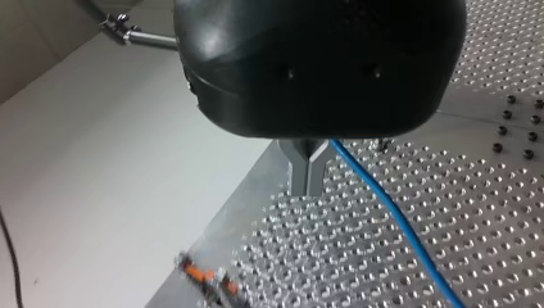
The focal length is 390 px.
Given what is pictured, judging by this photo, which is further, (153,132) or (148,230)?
(153,132)

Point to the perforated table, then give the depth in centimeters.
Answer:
(345, 263), 37.5 centimeters

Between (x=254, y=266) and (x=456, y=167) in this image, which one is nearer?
(x=254, y=266)

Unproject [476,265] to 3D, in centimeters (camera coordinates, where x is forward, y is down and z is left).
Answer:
(35.1, 9.2, -18.0)

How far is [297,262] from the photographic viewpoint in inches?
15.17

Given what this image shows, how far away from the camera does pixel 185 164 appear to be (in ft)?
5.18

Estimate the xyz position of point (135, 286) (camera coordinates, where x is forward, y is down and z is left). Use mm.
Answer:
(1254, 397, 447)

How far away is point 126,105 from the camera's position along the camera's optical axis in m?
1.94

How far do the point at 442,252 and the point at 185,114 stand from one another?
62.22 inches

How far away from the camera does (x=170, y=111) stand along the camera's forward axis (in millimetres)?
1851

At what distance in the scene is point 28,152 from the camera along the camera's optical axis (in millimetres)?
1816

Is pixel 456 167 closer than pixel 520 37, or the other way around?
pixel 456 167

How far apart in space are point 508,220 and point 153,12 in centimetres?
267.0

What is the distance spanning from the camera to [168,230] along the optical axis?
138.1cm

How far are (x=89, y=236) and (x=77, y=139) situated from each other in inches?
24.03

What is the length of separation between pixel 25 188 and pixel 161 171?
0.60m

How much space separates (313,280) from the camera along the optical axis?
0.37 metres

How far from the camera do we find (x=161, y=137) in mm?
1727
